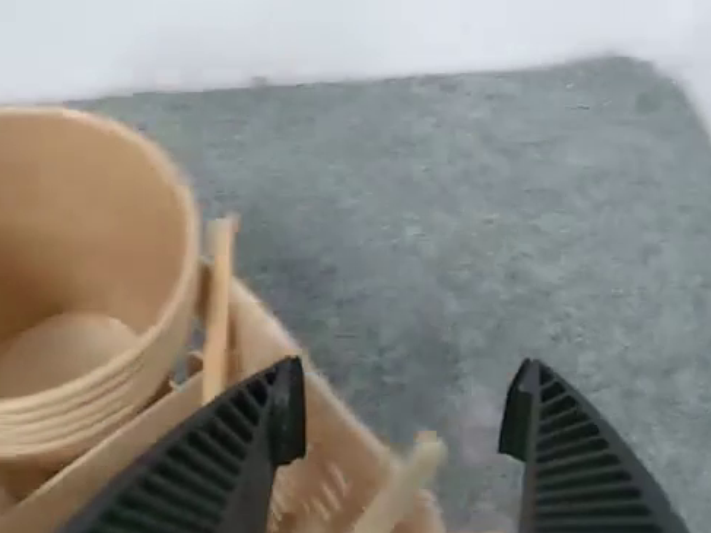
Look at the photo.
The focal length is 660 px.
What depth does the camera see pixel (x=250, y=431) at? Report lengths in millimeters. Around 107 millimeters.
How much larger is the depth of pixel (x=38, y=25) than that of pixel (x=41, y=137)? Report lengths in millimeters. Around 203 millimeters.
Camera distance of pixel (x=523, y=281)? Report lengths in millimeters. Around 384 millimeters.
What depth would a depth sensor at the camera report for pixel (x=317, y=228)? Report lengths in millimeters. Around 381 millimeters.
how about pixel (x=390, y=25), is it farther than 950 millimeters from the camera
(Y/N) N.
